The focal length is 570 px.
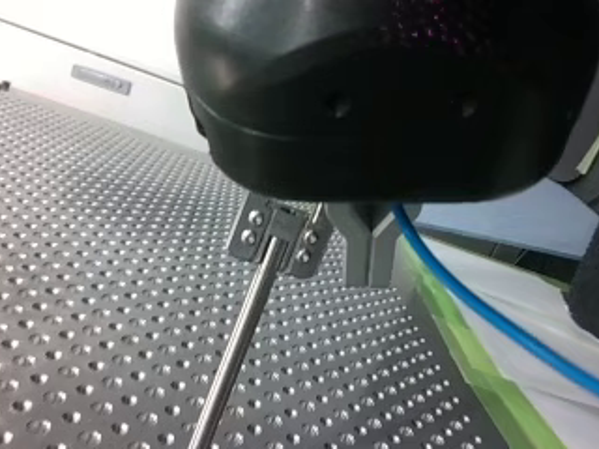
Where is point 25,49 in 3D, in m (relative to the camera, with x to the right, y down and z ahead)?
(-0.562, -0.359, 1.213)

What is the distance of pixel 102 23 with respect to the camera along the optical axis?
1206 mm

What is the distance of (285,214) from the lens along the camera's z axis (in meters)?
0.187

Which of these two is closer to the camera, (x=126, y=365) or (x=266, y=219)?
(x=266, y=219)

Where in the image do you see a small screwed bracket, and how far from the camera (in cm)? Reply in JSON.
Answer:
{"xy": [281, 232], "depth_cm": 18.9}

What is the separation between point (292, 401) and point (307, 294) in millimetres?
158

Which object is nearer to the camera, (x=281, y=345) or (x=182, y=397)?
(x=182, y=397)

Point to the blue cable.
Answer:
(525, 341)

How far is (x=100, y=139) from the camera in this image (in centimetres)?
68.4

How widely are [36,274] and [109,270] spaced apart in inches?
1.88

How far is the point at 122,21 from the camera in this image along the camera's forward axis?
1.206 metres

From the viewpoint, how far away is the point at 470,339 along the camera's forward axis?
49.3 centimetres

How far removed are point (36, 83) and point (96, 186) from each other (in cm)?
83.8

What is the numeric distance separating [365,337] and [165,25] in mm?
992

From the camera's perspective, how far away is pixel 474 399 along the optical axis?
385 millimetres

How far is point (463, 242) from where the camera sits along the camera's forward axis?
90.4 cm

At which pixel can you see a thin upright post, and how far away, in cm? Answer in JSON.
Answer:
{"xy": [234, 348], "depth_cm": 20.0}

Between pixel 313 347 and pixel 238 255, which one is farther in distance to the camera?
pixel 313 347

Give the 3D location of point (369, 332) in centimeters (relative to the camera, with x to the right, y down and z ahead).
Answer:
(5.4, 8.3, 43.3)

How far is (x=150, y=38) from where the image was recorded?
1217 mm
